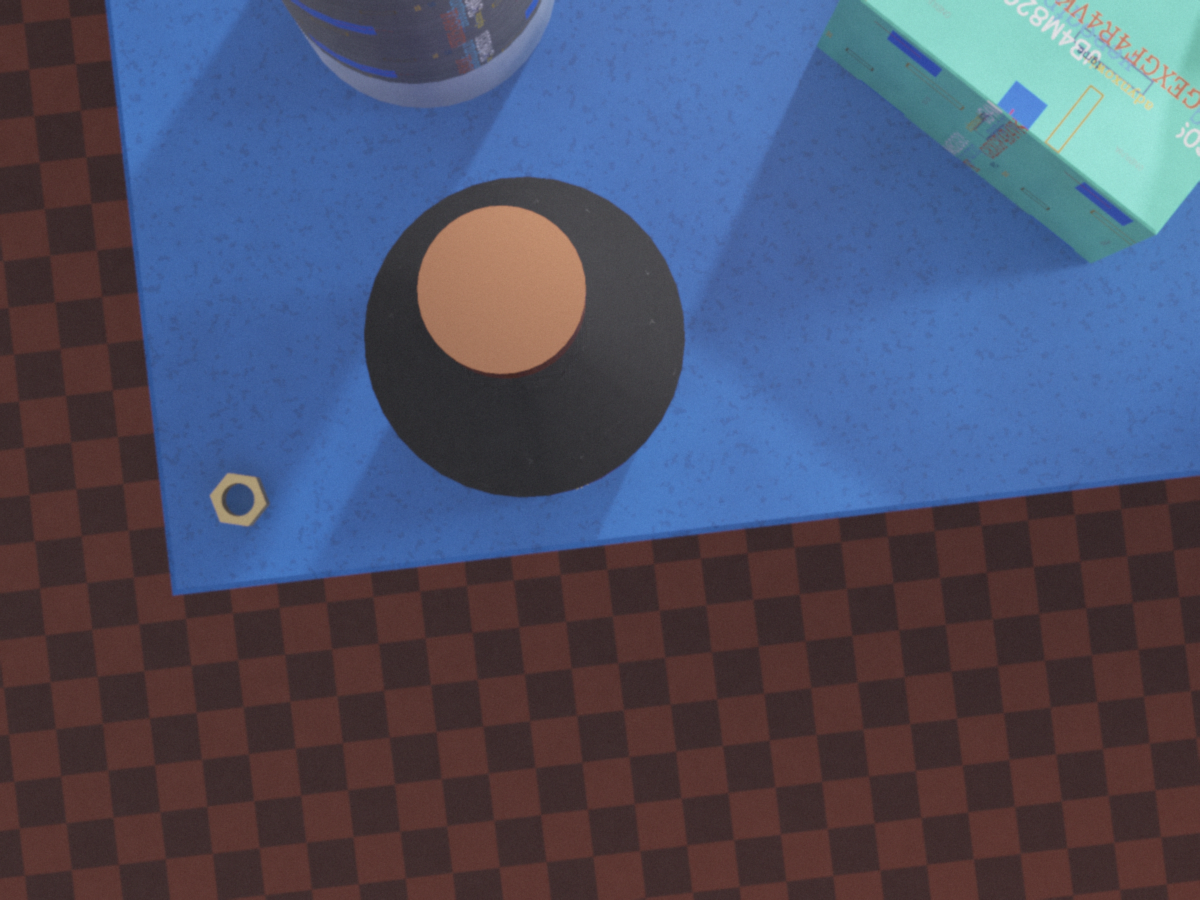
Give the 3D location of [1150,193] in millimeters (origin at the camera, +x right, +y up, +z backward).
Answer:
(160, 75, -578)

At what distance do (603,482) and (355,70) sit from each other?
0.155 meters

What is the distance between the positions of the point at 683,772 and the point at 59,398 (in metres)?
0.538

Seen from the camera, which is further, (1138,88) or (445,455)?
(1138,88)

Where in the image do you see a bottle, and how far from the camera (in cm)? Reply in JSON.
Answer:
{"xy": [521, 336], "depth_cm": 35.3}

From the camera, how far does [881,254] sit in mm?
655

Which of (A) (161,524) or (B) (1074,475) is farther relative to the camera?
(A) (161,524)

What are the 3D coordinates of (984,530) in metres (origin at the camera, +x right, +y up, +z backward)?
(0.284, -0.060, -1.468)

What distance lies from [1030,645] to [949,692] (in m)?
0.069

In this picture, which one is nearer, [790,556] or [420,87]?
[420,87]

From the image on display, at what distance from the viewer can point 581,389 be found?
0.427 m

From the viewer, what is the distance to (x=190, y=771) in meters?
1.463

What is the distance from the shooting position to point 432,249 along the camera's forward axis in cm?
35.4

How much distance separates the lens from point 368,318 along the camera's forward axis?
46.6 centimetres

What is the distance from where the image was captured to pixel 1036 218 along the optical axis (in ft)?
2.142

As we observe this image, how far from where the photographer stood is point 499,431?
1.427 ft

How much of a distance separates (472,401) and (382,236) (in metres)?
0.241

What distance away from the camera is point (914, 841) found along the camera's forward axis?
1464 millimetres
